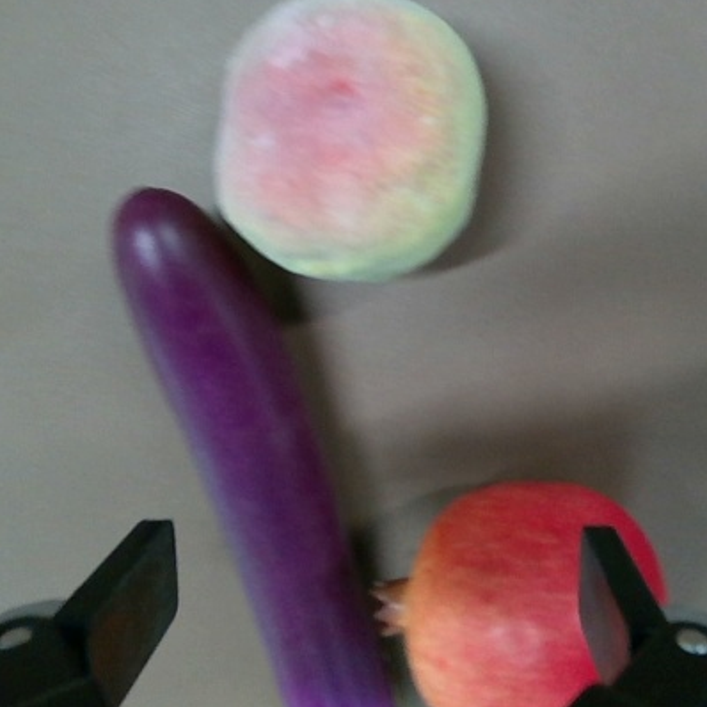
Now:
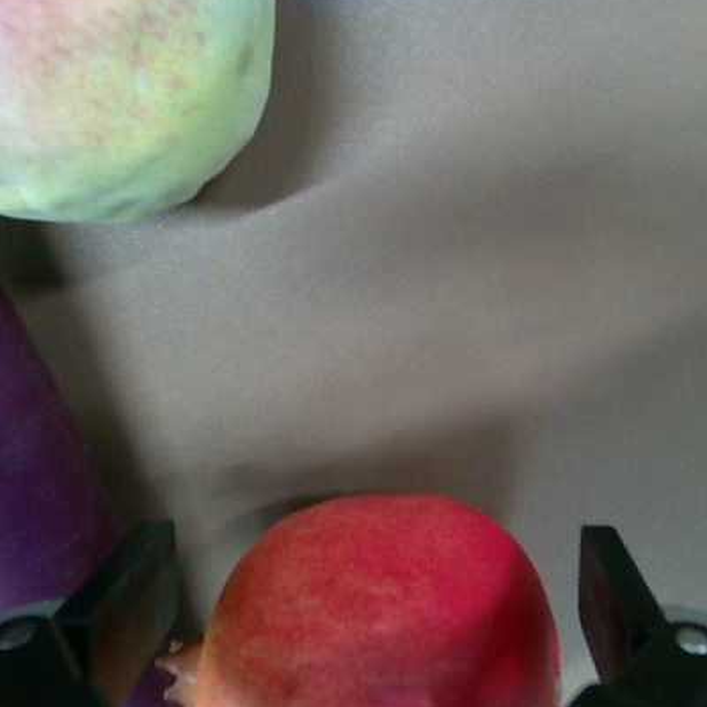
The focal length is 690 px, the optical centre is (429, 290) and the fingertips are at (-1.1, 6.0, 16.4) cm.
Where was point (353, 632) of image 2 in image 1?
[529, 565]
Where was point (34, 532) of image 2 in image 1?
[292, 491]
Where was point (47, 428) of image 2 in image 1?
[301, 421]
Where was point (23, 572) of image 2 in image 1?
[286, 519]
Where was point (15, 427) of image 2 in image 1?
[283, 420]
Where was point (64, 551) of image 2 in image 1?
[310, 506]
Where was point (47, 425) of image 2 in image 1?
[301, 419]
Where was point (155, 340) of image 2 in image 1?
[365, 361]
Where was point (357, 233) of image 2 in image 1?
[520, 287]
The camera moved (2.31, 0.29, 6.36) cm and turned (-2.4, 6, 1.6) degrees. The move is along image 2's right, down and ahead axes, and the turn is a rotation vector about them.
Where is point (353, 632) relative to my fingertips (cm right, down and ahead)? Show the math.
Match in image 1: (529, 565)
Lens distortion: small
With the camera's turn undone = (529, 565) rotated by (2.4, -6, -1.6) degrees = (462, 528)
Disparity in x = 462 - 353 = 109 px
Pixels from centre = 462 - 429 = 33 px
Depth = (focal length × move right - pixels from centre × move ahead) / disparity = (690 × 2.31 - 33 × 6.36) / 109 = (1593.9 - 209.88) / 109 = 1384.02 / 109 = 12.7 cm
Right of the camera = (x - centre x) × depth / focal length = (353 - 429) × 12.7 / 690 = -1.4 cm
Down from the camera = (y - centre y) × depth / focal length = (632 - 290) × 12.7 / 690 = 6.3 cm
From the fingertips = (right, down, depth) - fingertips = (-1.4, 6.3, 12.7) - (-1.1, 6.0, 16.4) = (-0.3, 0.3, -3.7) cm
Is that point where the fingertips would close? maybe
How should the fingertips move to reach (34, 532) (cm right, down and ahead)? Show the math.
Match in image 1: (292, 491)
Lens distortion: small
With the camera's turn undone = (292, 491) rotated by (2.4, -6, -1.6) degrees = (222, 470)
Disparity in x = 222 - 34 = 188 px
Pixels from centre = 222 - 429 = -207 px
Depth = (focal length × move right - pixels from centre × move ahead) / disparity = (690 × 2.31 - (-207) × 6.36) / 188 = (1593.9 - (-1316.52)) / 188 = 2910.42 / 188 = 15.5 cm
Right of the camera = (x - centre x) × depth / focal length = (34 - 429) × 15.5 / 690 = -8.9 cm
Down from the camera = (y - centre y) × depth / focal length = (532 - 290) × 15.5 / 690 = 5.4 cm
From the fingertips = (right, down, depth) - fingertips = (-8.9, 5.4, 15.5) - (-1.1, 6.0, 16.4) = (-7.8, -0.6, -0.9) cm
Is that point where the fingertips would close? no
